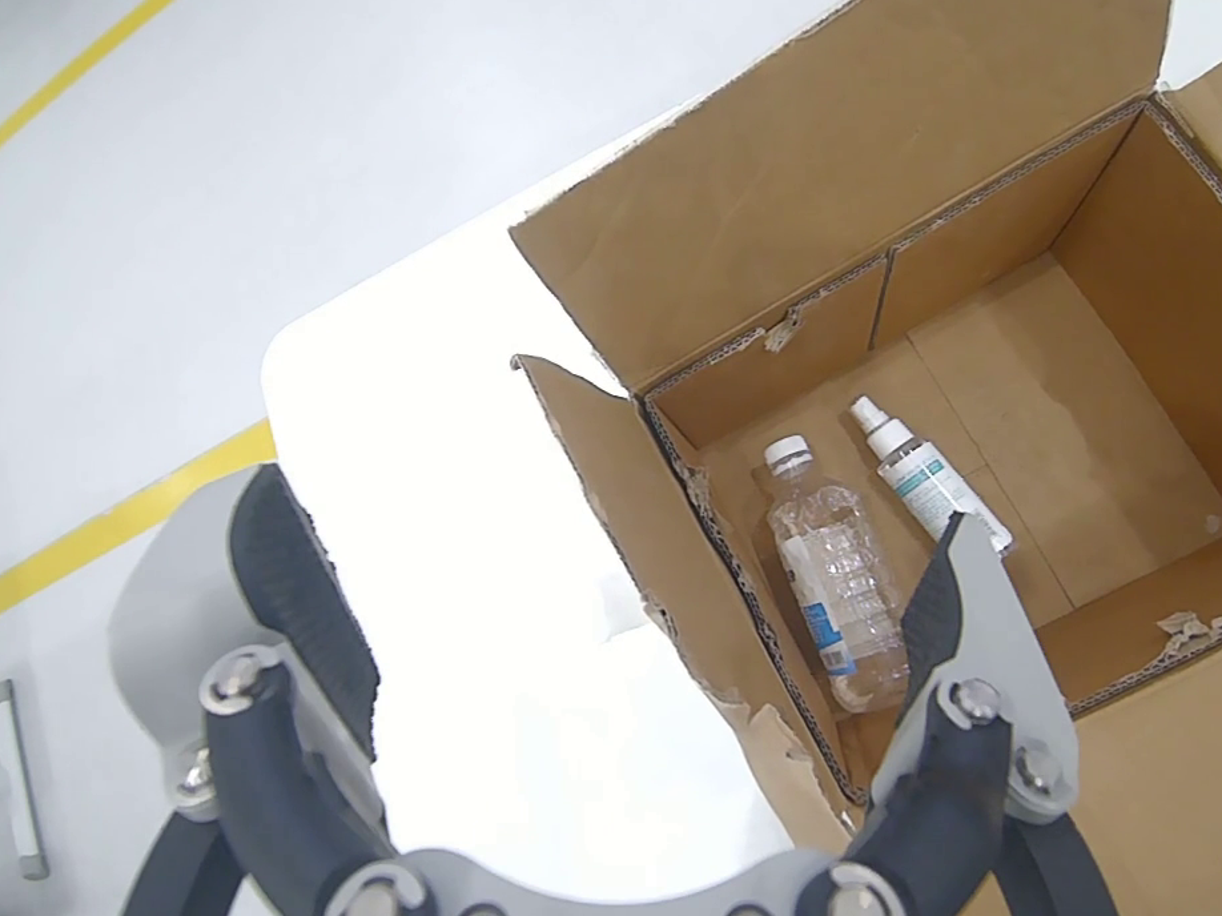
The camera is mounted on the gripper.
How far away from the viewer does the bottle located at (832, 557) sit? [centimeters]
41.3 centimeters
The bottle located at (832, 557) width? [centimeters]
6.2 centimeters
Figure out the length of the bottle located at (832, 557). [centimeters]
18.5 centimeters
